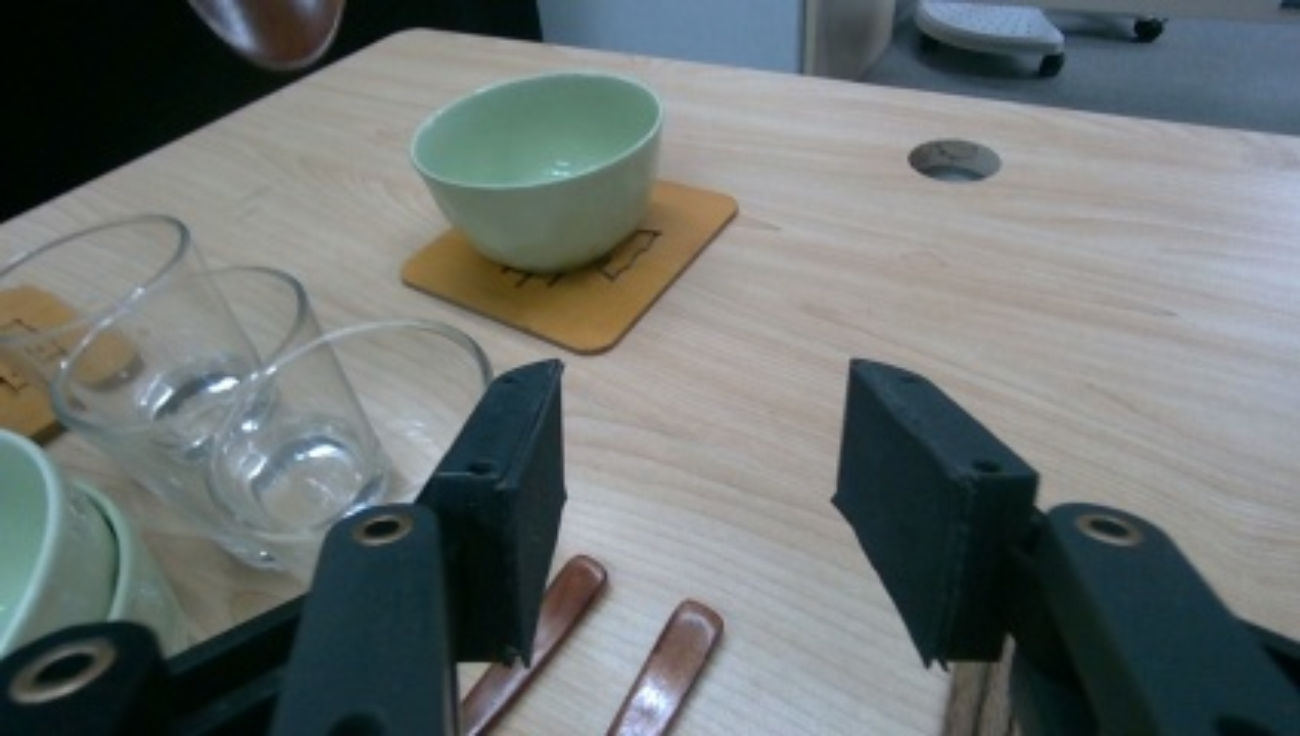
Give your best guess for how wide the bowl located at (535, 154) is. Use inches. Just the number.
4.5

